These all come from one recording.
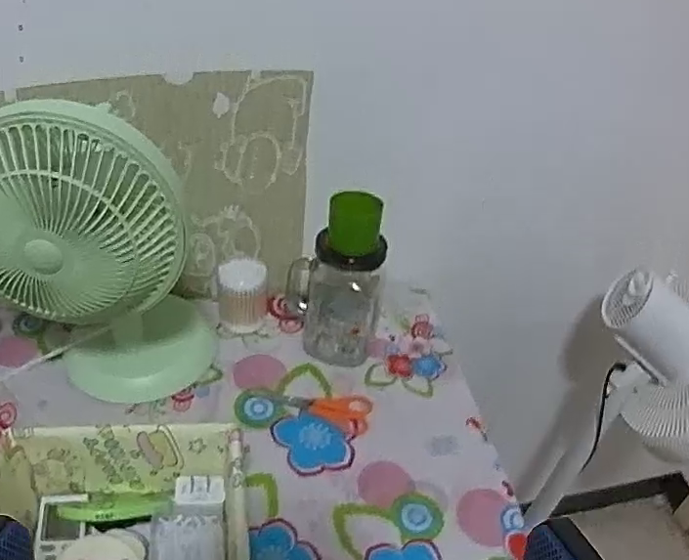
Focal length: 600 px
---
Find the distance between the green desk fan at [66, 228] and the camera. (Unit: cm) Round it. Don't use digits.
Forty-one centimetres.

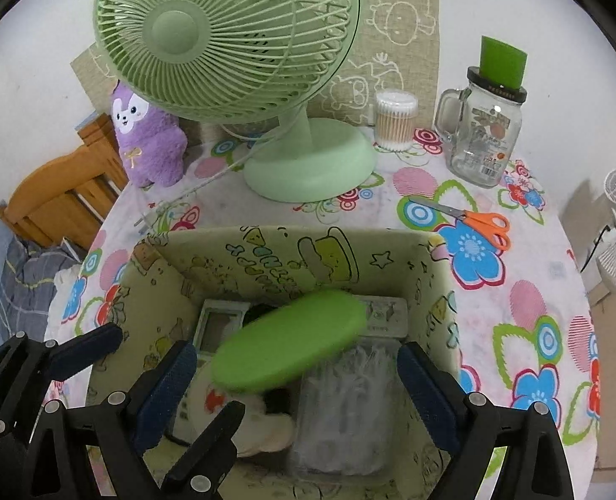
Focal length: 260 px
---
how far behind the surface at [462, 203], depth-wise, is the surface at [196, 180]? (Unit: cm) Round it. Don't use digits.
Nine centimetres.

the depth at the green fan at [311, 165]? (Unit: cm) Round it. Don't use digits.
Twenty-nine centimetres.

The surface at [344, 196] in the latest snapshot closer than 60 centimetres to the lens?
Yes.

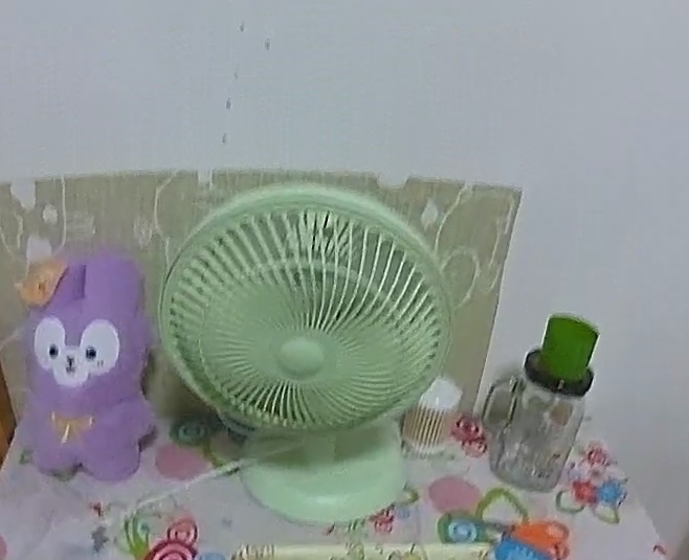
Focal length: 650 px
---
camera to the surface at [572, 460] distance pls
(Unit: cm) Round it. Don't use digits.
Seventy-one centimetres.

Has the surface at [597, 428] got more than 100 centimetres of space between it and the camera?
No.

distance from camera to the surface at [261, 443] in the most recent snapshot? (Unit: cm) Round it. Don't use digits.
Sixty-five centimetres.

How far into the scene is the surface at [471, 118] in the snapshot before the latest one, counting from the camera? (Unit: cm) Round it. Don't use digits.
Twenty-two centimetres.

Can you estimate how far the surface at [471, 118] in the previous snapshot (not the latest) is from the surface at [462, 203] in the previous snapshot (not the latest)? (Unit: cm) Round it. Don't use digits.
Ten centimetres.

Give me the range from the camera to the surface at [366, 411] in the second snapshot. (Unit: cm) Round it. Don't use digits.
Twelve centimetres.

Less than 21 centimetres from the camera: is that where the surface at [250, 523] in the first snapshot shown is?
No.

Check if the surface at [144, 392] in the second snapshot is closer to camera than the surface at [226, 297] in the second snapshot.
Yes.

